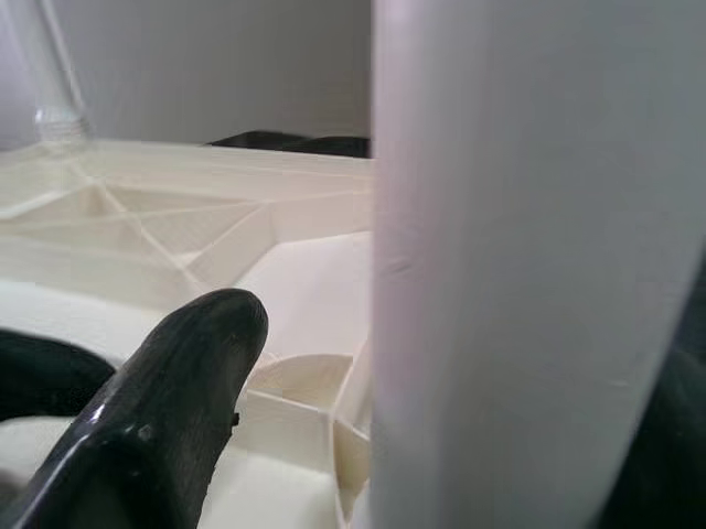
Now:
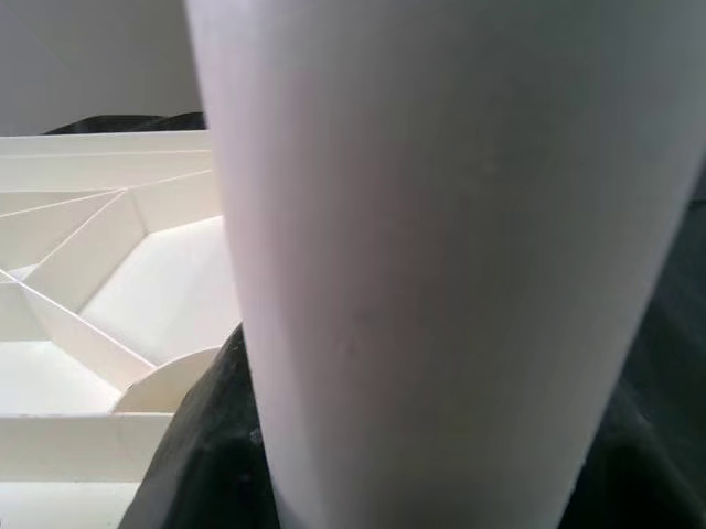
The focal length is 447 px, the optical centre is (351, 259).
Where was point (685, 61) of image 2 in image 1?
out of view
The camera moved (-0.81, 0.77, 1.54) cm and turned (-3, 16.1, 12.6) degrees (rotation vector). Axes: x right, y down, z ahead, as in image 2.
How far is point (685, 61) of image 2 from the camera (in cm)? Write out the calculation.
Match in image 1: out of view, so can't triangulate
Depth ~ 4.2 cm
